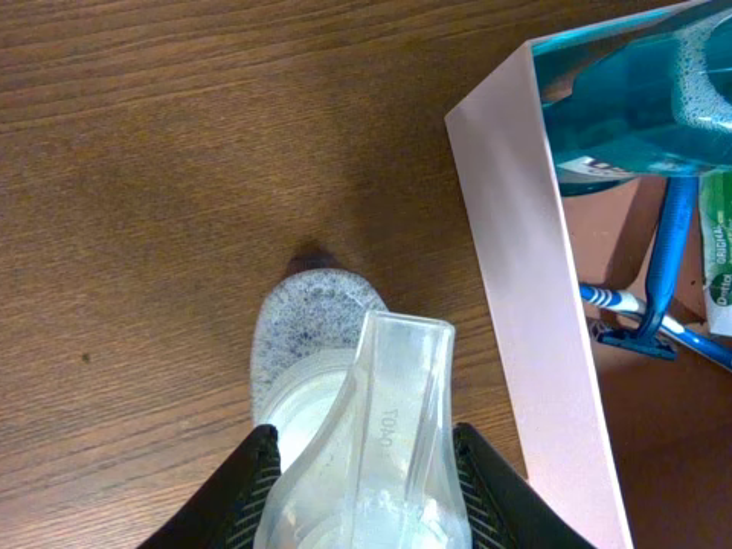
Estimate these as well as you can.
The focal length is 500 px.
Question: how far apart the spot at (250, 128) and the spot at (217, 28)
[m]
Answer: 0.047

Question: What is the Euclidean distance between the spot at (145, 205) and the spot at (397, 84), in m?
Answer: 0.129

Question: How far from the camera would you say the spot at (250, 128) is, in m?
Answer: 0.229

